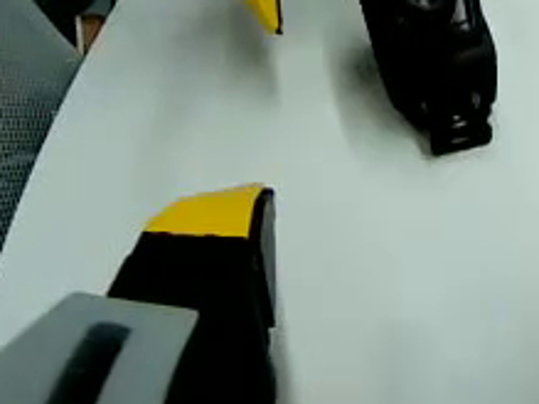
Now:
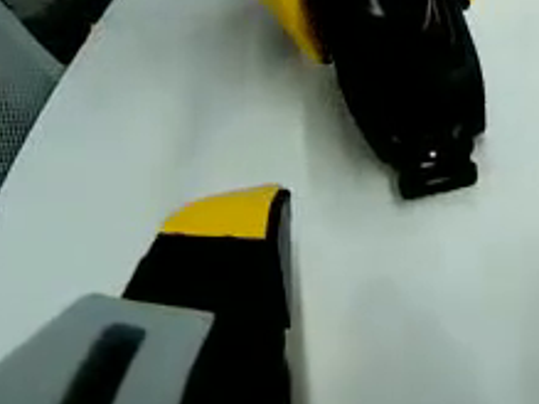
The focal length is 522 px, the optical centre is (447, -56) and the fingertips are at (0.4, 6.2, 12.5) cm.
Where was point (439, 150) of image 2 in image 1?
[463, 116]
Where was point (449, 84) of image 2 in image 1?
[461, 63]
